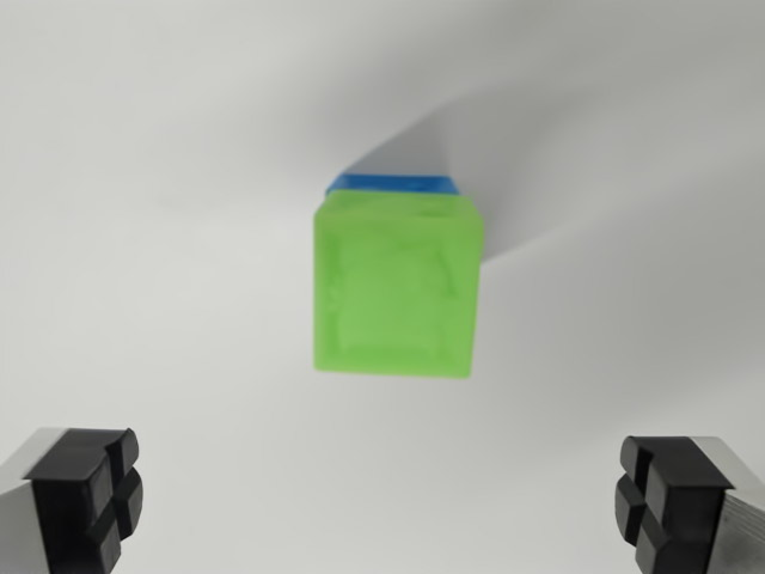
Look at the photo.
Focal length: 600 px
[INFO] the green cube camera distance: 19 cm
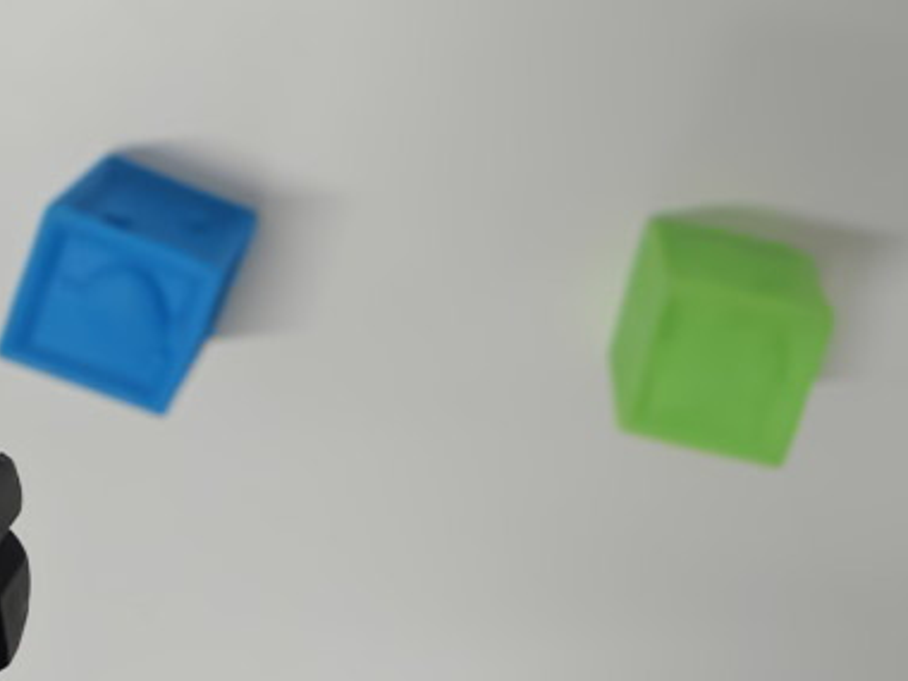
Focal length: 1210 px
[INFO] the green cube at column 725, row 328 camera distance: 37 cm
